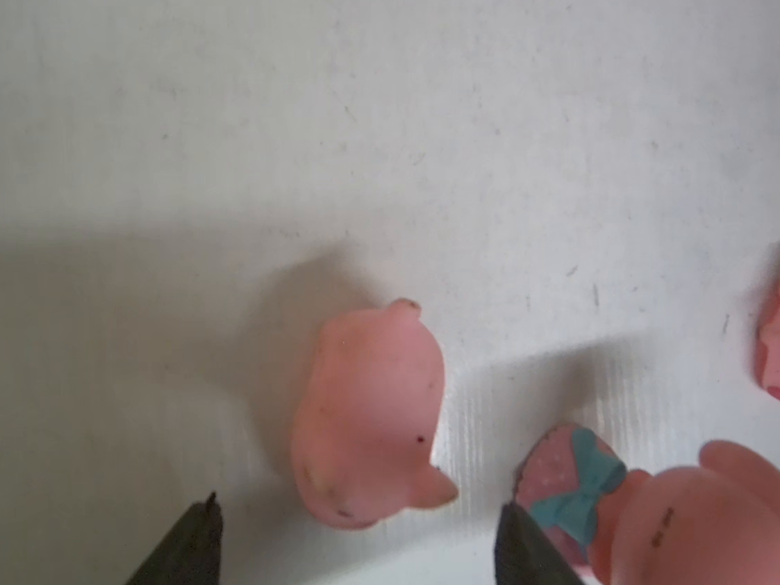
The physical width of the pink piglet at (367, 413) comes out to 3.1 cm.
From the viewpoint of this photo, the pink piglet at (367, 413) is 9.1 cm away.
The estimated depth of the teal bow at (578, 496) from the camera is 12.2 cm.
